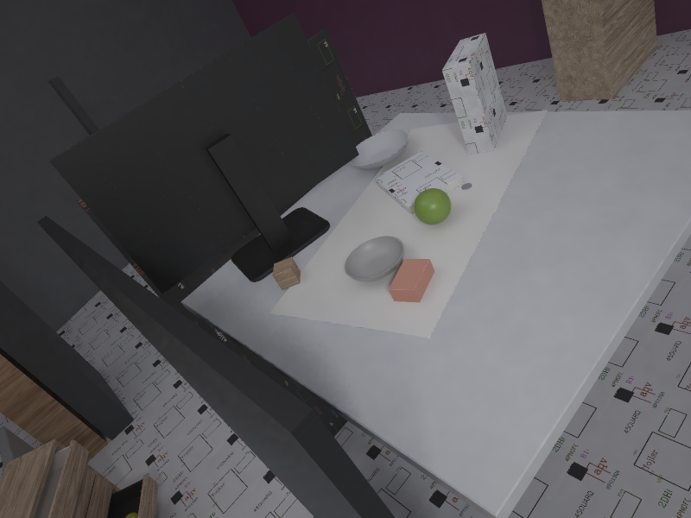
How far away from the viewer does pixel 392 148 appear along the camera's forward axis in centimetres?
131.6

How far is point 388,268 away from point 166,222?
1.521ft

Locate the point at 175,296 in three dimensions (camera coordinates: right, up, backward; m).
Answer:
(-0.450, -0.100, -1.359)

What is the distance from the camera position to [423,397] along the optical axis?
2.285 ft

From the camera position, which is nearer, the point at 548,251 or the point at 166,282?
the point at 548,251

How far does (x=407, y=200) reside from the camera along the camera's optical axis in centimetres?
106.1

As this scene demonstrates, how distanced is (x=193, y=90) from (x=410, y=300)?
0.577 meters

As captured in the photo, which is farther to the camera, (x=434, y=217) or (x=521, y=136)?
(x=521, y=136)

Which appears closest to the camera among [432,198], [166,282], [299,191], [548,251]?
[548,251]

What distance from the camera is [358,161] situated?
4.303 feet

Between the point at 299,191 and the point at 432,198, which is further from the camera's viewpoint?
the point at 299,191

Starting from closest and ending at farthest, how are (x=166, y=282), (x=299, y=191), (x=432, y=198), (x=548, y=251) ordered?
(x=548, y=251) < (x=432, y=198) < (x=166, y=282) < (x=299, y=191)

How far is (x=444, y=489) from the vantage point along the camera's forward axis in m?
1.538

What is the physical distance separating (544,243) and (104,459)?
87.06 inches

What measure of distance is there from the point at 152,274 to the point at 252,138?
1.155 feet

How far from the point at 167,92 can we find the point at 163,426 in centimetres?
176.2

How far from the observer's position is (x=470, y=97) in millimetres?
1044

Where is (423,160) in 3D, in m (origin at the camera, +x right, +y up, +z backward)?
(0.178, 0.225, -1.165)

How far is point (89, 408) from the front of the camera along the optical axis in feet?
7.412

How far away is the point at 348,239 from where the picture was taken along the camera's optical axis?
1077 millimetres

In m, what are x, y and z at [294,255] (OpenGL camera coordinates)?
(-0.110, 0.009, -1.121)

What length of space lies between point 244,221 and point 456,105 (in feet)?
1.685

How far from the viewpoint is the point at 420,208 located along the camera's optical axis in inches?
37.67
